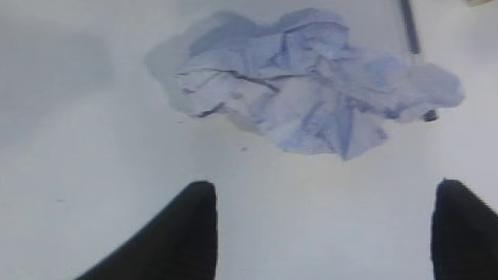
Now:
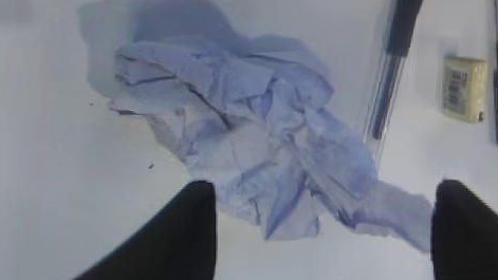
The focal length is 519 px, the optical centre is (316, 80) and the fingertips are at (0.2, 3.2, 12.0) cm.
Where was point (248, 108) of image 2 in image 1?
[275, 66]
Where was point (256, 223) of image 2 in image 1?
[332, 151]
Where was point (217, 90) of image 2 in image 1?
[249, 65]
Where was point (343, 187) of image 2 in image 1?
[373, 90]
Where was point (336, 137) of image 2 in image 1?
[352, 56]
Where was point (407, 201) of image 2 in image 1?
[425, 74]
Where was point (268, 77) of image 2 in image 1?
[279, 39]
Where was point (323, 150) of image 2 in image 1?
[341, 69]
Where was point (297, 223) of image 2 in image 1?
[361, 137]
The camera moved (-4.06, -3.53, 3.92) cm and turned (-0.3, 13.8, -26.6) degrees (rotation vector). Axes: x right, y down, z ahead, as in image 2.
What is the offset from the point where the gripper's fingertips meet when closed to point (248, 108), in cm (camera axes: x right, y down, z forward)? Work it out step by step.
Same point in image 1: (275, 66)
Lens distortion: small
Corrected for the turn = (275, 66) rotated by (0.3, -13.8, 26.6) degrees = (161, 15)
Disparity in y = 15 − 108 = -93 px
Pixels from centre = 15 − 80 = -65 px
Depth = (focal length × move down − pixels from centre × move ahead) ÷ disparity = (519 × (-3.53) − (-65) × 3.92) ÷ (-93) = (-1832.07 − (-254.8)) ÷ (-93) = -1577.27 ÷ (-93) = 17.0 cm
Right of the camera = (x − centre x) × depth ÷ focal length = (248 − 316) × 17.0 ÷ 519 = -2.2 cm
Down from the camera = (y − centre y) × depth ÷ focal length = (108 − 80) × 17.0 ÷ 519 = 0.9 cm
Offset = (right, down, depth) − fingertips = (-2.2, 0.9, 17.0) − (0.2, 3.2, 12.0) = (-2.4, -2.3, 5.0) cm
Between the fingers? no
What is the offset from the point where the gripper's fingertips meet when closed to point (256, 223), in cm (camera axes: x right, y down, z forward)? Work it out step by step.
Same point in image 1: (332, 151)
Lens distortion: small
Corrected for the turn = (332, 151) rotated by (0.3, -13.8, 26.6) degrees = (176, 121)
Disparity in y = 121 − 223 = -102 px
Pixels from centre = 121 − 80 = 41 px
Depth = (focal length × move down − pixels from centre × move ahead) ÷ disparity = (519 × (-3.53) − 41 × 3.92) ÷ (-102) = (-1832.07 − 160.72) ÷ (-102) = -1992.79 ÷ (-102) = 19.5 cm
Right of the camera = (x − centre x) × depth ÷ focal length = (256 − 316) × 19.5 ÷ 519 = -2.3 cm
Down from the camera = (y − centre y) × depth ÷ focal length = (223 − 80) × 19.5 ÷ 519 = 5.4 cm
Offset = (right, down, depth) − fingertips = (-2.3, 5.4, 19.5) − (0.2, 3.2, 12.0) = (-2.5, 2.2, 7.5) cm
Between the fingers? no
